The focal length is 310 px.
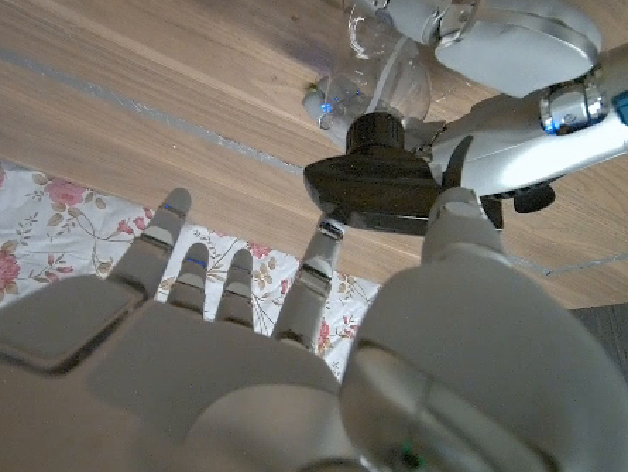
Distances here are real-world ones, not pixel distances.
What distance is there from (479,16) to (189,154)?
0.346m

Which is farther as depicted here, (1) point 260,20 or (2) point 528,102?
(1) point 260,20

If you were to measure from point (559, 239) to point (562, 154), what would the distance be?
0.403m

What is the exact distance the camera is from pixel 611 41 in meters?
0.272

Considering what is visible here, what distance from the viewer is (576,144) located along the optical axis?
0.191 meters

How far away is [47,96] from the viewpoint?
1.107ft

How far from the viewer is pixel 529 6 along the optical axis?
172 millimetres

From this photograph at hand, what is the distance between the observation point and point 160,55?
0.290m

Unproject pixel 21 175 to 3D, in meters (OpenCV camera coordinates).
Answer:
(-0.507, -0.097, 0.476)

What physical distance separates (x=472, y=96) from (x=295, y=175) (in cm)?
21.2

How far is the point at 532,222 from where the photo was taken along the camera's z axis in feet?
1.612

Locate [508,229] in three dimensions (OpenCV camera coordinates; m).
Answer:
(0.279, -0.007, 0.514)

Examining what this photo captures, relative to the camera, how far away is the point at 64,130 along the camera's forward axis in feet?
1.265

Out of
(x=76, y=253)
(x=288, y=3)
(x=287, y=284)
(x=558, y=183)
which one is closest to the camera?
(x=288, y=3)

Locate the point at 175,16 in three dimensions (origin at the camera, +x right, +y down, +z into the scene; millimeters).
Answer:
(-119, -172, 258)

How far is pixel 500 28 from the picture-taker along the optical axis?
172mm

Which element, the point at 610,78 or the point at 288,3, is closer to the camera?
the point at 610,78

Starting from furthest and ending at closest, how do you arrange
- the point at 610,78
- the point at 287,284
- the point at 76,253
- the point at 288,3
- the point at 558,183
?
the point at 287,284, the point at 76,253, the point at 558,183, the point at 288,3, the point at 610,78

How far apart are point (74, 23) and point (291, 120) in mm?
220

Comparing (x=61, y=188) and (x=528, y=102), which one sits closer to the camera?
(x=528, y=102)

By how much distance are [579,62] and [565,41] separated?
0.041ft

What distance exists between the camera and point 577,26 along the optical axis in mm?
171

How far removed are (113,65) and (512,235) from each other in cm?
57.2
